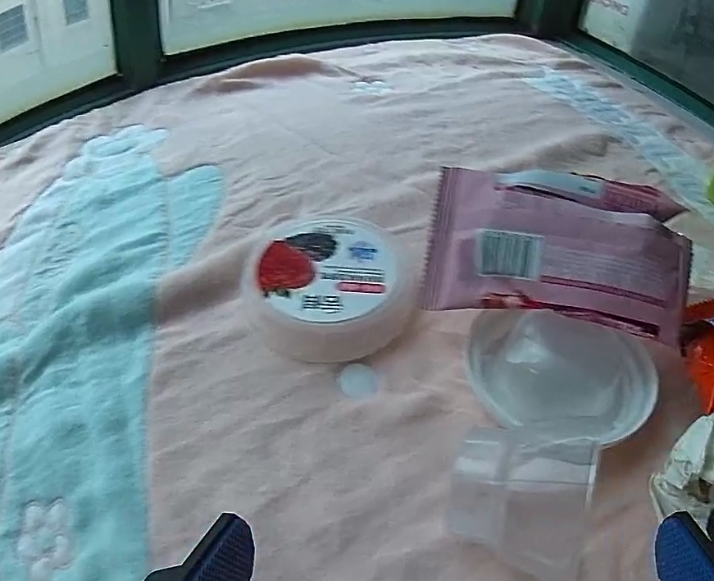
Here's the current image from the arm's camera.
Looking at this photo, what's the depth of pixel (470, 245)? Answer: Close to 0.234 meters.
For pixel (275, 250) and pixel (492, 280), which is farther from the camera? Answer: Looks like pixel (275, 250).
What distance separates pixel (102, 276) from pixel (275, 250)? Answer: 0.119 meters or so.
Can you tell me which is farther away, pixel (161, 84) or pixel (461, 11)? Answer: Pixel (461, 11) is farther.
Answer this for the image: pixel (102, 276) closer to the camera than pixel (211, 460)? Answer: no
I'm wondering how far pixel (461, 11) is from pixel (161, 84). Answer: Close to 0.465 meters.
